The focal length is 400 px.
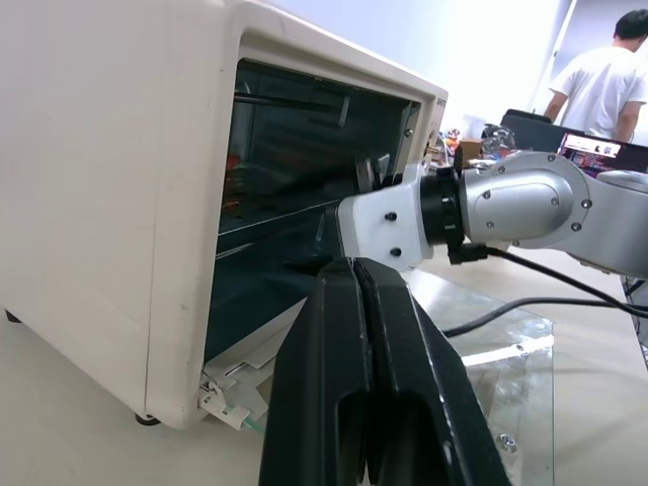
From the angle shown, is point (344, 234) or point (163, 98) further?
point (344, 234)

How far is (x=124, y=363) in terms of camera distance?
183 mm

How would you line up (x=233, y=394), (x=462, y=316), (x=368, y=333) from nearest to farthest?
(x=368, y=333)
(x=233, y=394)
(x=462, y=316)

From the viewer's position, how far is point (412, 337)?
65 millimetres

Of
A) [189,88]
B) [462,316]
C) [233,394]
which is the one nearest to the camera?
[189,88]

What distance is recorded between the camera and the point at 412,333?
2.61 inches

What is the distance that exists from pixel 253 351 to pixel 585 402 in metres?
0.242

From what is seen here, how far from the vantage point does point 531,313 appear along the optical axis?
15.13 inches

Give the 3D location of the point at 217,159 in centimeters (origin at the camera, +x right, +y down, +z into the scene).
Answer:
(-3.6, -2.9, 13.5)

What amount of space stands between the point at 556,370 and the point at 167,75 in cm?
33.3

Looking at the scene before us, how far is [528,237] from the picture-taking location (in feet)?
0.764

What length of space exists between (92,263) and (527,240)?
0.751 ft

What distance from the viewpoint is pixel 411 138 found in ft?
1.155

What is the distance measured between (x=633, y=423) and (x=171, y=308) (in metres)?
0.314

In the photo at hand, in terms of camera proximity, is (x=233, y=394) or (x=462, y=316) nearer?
(x=233, y=394)

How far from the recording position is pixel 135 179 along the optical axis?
148 millimetres

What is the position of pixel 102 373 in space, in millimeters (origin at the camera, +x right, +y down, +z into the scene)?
(-108, 63, 194)

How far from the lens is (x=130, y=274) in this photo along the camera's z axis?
163mm

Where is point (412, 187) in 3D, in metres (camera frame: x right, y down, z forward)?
(0.052, -0.034, 0.236)

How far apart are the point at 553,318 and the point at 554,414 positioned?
0.143m

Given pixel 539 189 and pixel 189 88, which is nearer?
pixel 189 88

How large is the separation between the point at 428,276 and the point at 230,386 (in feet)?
0.902

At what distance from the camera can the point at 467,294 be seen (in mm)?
395
